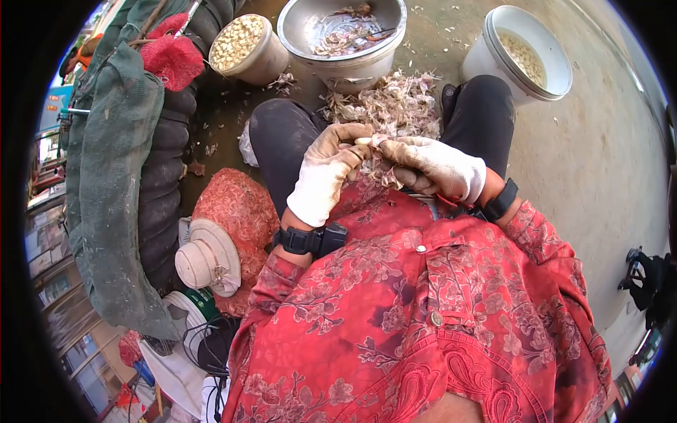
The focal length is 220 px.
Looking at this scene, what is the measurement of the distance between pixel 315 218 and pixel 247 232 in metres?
0.519

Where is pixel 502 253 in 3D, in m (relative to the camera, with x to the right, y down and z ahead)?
(0.163, 0.043, 0.198)

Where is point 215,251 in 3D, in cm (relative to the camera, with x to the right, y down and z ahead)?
(-47.1, 12.3, 61.7)

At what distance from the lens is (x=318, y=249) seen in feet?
1.029

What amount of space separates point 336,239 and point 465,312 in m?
0.203

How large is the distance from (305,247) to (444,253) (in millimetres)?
188

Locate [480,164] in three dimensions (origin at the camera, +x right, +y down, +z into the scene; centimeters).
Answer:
(15.6, -6.3, 23.3)

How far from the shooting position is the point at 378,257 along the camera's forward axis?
0.705ft

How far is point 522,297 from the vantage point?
0.514ft

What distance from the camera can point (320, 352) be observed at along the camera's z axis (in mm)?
164

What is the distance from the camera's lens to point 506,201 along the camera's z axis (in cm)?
22.8

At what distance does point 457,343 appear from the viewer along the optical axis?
131 millimetres

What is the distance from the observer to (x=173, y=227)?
2.340 ft

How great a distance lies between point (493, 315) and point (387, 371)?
10.0cm

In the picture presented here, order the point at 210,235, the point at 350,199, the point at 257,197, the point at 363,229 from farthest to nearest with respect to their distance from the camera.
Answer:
the point at 257,197 → the point at 210,235 → the point at 350,199 → the point at 363,229

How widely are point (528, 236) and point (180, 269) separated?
34.65 inches

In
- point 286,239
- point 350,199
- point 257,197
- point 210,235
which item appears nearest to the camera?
point 286,239

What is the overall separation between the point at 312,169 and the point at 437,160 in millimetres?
154

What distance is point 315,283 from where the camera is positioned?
236mm

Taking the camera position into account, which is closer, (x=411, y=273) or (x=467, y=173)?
(x=411, y=273)

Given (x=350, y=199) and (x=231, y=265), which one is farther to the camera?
(x=231, y=265)

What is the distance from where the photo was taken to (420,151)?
0.245m

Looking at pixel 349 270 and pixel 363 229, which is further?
pixel 363 229
